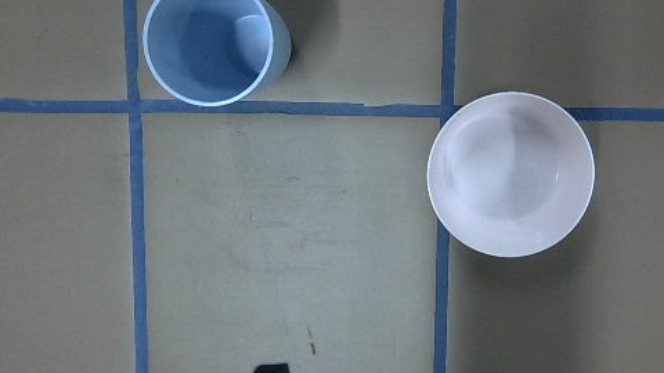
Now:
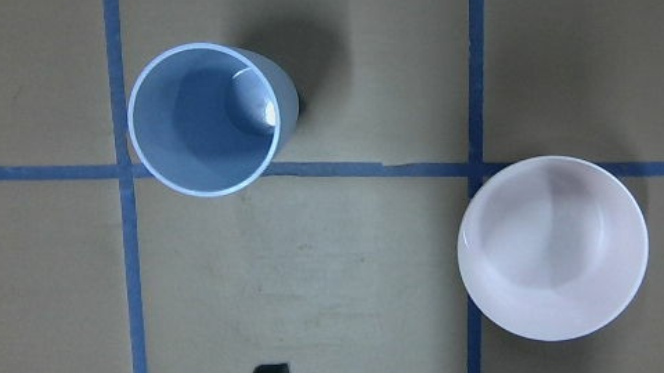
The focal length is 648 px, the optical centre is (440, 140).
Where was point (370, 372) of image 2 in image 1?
[348, 296]
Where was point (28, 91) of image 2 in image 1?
[52, 31]
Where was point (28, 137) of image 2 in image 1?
[50, 73]
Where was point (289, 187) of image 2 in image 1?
[281, 123]
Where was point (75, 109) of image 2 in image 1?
[93, 49]
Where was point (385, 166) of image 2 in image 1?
[367, 106]
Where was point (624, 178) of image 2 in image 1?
[578, 120]
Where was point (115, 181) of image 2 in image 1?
[125, 115]
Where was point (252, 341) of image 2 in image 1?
[243, 265]
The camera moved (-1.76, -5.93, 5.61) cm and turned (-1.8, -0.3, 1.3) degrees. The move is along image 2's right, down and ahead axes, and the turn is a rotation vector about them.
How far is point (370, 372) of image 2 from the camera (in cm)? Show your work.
Match in image 1: (348, 296)
Lens distortion: small
With the camera's turn undone = (348, 296) rotated by (1.8, 0.3, -1.3) degrees = (355, 277)
Disparity in y = 277 - 372 = -95 px
Pixels from centre = 277 - 140 = 137 px
Depth = (focal length * move down - pixels from centre * move ahead) / disparity = (648 * (-5.93) - 137 * 5.61) / (-95) = (-3842.64 - 768.57) / (-95) = -4611.21 / (-95) = 48.5 cm
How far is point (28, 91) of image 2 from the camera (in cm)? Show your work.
Match in image 1: (52, 31)
Lens distortion: small
With the camera's turn undone = (52, 31) rotated by (1.8, 0.3, -1.3) degrees = (52, 19)
Disparity in y = 19 - 91 = -72 px
Pixels from centre = 19 - 140 = -121 px
Depth = (focal length * move down - pixels from centre * move ahead) / disparity = (648 * (-5.93) - (-121) * 5.61) / (-72) = (-3842.64 - (-678.81)) / (-72) = -3163.83 / (-72) = 43.9 cm
